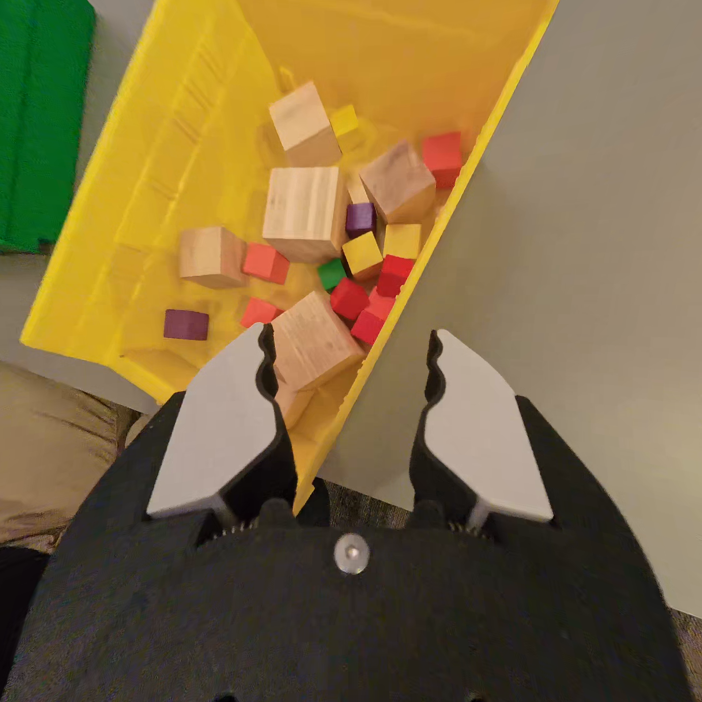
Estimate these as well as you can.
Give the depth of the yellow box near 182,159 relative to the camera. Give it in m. Estimated at 0.220m.
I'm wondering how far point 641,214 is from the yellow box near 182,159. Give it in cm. Straight line: 32.8cm.
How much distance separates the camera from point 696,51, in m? Its depth is about 0.197m.
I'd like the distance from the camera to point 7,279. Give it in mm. I'd estimate 349mm.
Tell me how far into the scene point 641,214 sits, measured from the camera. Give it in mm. I'd say 201mm.
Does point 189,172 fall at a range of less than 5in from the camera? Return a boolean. False
